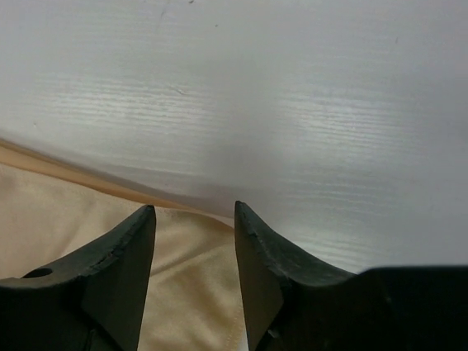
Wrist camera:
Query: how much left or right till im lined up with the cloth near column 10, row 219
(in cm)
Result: 12.5 centimetres left
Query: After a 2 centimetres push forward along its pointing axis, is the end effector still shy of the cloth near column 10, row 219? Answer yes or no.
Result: Yes
